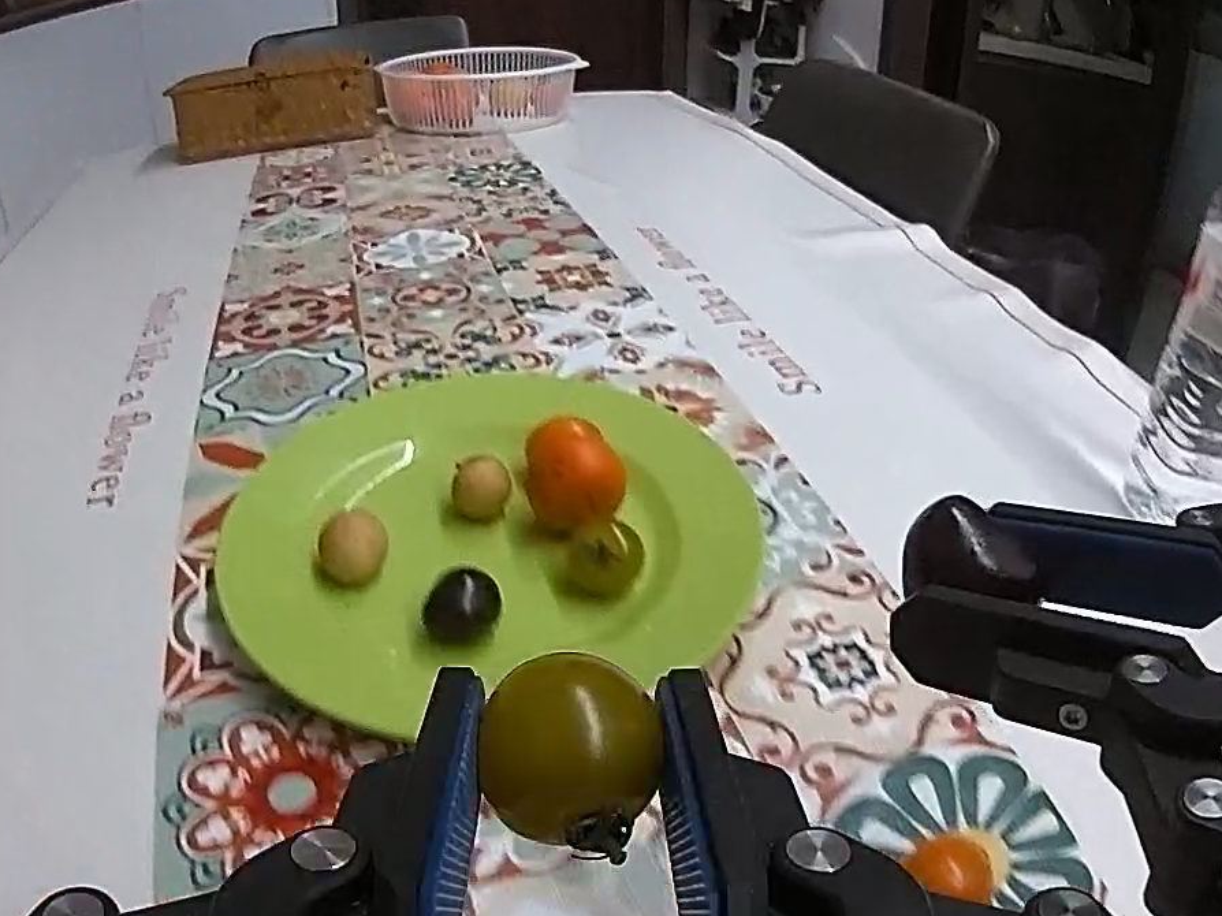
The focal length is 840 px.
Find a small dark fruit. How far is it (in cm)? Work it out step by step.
Position in the image: (459, 604)
Opposite edges: (440, 643), (485, 573)
Size in pixels = sqrt((485 - 440)**2 + (643 - 573)**2) = 83 px
True size ~ 2.9 cm
Distance from the camera = focal length * true size / size in pixels = 840 * 2.9 / 83 = 29.3 cm
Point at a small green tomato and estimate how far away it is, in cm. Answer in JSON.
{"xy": [607, 559], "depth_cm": 30.3}
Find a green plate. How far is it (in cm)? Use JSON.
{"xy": [306, 632], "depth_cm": 28.8}
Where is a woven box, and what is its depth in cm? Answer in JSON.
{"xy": [272, 101], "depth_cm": 88.3}
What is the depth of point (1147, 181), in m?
1.16
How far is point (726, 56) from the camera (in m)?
1.99
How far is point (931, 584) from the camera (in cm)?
13.5
